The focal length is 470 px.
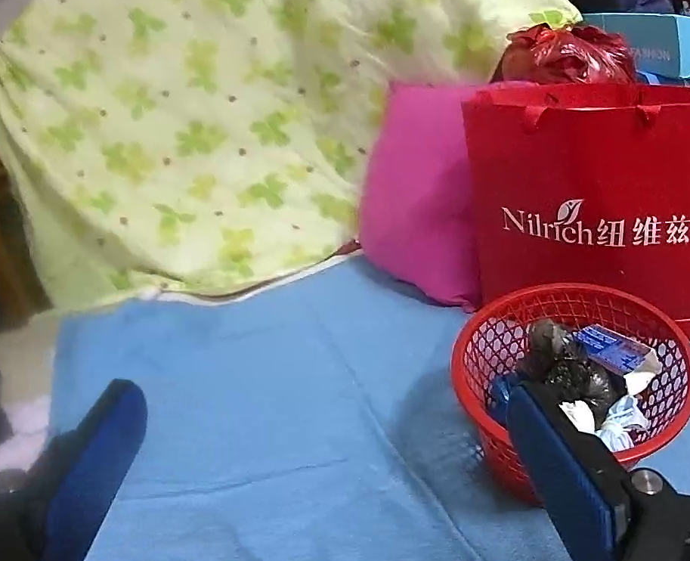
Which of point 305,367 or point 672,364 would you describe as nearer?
point 672,364

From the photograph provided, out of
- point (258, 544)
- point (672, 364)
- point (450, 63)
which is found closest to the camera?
point (672, 364)

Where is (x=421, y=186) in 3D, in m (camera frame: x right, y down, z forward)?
(0.126, -0.153, 0.741)

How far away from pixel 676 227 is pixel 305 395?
1.762ft

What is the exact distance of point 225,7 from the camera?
1.035 m

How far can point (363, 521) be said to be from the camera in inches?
16.92

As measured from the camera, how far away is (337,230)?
3.739 feet

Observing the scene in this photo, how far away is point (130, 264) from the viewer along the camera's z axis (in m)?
1.101

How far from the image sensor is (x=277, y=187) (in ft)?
3.779

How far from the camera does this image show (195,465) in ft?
1.806

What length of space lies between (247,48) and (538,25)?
2.482ft

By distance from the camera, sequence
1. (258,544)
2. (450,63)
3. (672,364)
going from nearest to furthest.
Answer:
1. (672,364)
2. (258,544)
3. (450,63)

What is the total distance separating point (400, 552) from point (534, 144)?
45.7 centimetres

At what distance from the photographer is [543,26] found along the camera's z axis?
0.632 m

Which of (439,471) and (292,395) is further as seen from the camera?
(292,395)

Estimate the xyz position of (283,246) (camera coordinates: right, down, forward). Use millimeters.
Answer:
(-148, -80, 1098)

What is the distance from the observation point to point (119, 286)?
113.7 centimetres

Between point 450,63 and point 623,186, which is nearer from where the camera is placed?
point 623,186

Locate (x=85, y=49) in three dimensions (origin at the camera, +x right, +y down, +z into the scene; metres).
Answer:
(-0.683, -0.606, 0.974)

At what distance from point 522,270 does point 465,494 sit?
31.4 cm

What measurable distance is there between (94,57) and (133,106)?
0.186 metres

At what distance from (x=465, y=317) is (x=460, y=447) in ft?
0.896

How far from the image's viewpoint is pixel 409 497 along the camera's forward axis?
442 mm
